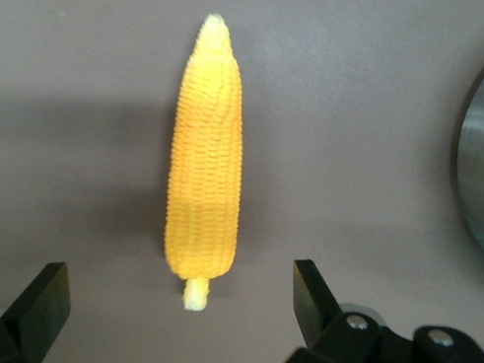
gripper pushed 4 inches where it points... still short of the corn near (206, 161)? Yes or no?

no

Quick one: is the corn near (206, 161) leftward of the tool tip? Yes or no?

no

